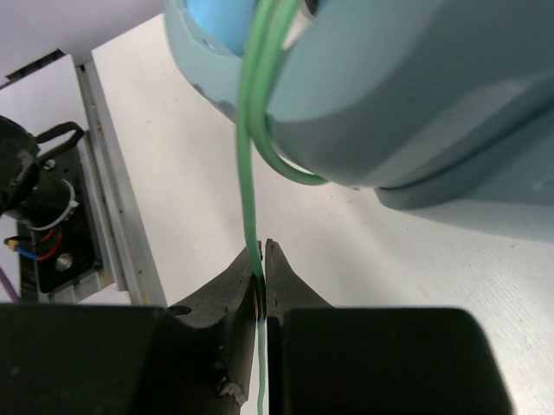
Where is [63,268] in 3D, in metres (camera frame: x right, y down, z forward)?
(-0.231, 0.060, 0.364)

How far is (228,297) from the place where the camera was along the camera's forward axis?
0.279ft

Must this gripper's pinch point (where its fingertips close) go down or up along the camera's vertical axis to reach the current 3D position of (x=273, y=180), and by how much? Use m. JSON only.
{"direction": "up", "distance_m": 0.051}

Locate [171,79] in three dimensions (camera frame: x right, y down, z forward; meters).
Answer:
(-0.146, -0.186, 0.468)

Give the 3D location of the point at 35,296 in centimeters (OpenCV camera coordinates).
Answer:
(-26.2, 9.1, 36.4)

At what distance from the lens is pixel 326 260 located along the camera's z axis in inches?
12.19

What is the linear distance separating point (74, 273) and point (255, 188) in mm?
215

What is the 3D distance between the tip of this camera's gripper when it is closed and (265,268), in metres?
0.039

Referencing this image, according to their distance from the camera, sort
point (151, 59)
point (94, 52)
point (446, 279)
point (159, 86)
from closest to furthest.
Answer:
point (446, 279) → point (159, 86) → point (151, 59) → point (94, 52)

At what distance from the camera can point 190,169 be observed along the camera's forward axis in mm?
391

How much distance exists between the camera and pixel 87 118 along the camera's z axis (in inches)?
18.73

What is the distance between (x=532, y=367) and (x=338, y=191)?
205mm

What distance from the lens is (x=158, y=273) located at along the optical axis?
1.120 feet

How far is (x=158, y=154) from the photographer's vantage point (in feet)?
1.354

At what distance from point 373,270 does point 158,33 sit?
18.93 inches

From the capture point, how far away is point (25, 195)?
341 mm

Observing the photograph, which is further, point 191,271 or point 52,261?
point 52,261

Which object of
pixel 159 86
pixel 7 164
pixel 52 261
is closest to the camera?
pixel 7 164

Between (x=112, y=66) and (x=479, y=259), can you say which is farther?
(x=112, y=66)

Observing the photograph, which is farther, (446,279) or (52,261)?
(52,261)

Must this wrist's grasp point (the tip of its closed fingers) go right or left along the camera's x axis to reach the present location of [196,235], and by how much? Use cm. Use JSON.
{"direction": "left", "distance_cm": 7.8}

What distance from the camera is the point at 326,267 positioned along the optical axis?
307mm

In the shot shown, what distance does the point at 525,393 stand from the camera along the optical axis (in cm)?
23.6

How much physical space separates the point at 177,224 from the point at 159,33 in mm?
340

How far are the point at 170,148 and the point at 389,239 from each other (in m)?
0.275

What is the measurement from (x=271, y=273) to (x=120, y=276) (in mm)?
309

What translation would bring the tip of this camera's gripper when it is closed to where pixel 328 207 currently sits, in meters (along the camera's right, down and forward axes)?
(0.056, -0.021, 0.182)
